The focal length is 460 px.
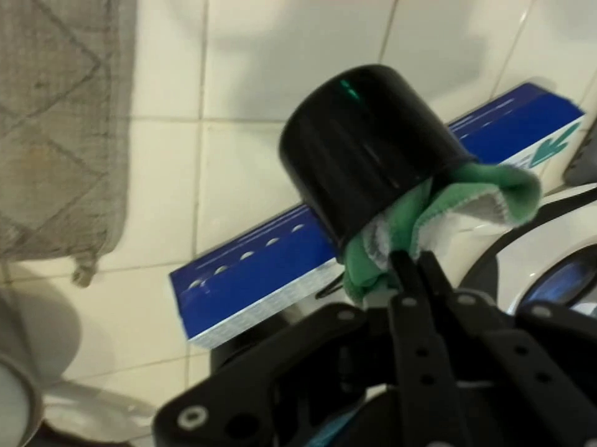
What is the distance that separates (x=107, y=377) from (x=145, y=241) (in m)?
0.145

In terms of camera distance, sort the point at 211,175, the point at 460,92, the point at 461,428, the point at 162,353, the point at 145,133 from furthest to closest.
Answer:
the point at 162,353
the point at 460,92
the point at 211,175
the point at 145,133
the point at 461,428

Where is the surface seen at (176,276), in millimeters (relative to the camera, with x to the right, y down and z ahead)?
(-88, 39, 340)

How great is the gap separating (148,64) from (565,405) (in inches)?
9.72

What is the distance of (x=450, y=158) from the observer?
0.159 meters

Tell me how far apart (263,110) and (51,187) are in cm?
12.9

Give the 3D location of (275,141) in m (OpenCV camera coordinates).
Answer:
(-0.015, -0.055, 0.311)

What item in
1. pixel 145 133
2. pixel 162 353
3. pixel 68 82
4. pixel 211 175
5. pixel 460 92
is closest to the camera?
pixel 68 82

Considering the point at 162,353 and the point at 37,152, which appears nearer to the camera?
the point at 37,152

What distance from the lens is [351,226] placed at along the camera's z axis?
0.539ft

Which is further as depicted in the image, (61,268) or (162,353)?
(162,353)

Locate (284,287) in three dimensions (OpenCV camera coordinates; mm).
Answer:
(-9, 43, 305)

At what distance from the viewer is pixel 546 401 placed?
0.255 feet

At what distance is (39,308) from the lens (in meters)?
0.322

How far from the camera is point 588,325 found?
10.9 cm

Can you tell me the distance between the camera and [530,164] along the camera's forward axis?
0.347 meters

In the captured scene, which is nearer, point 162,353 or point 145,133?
point 145,133

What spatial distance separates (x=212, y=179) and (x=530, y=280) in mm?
362

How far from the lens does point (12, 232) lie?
272mm

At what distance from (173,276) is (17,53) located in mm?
172

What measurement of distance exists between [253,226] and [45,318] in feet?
0.509

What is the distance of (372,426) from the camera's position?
0.277 feet

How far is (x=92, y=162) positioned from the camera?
0.269 m
